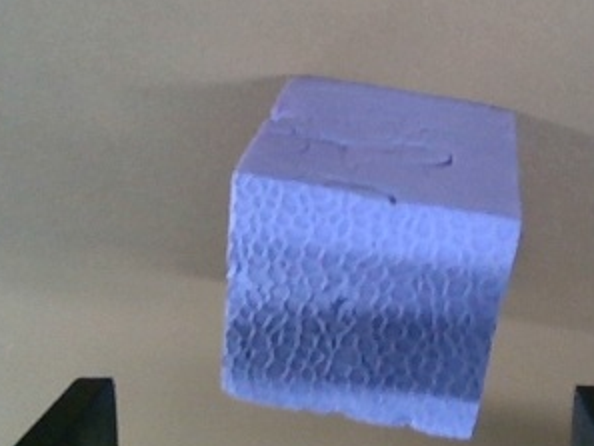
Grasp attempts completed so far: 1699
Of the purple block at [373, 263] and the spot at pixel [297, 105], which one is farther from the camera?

The spot at pixel [297, 105]

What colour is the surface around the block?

The surface is a beige or tan colour.

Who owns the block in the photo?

Can't tell from the photo.

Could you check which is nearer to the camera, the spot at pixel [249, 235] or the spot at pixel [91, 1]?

The spot at pixel [249, 235]

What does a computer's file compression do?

It makes files take up less storage space.

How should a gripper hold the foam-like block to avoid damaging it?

Gently, by two opposite sides.

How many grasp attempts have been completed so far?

1699 grasp attempts

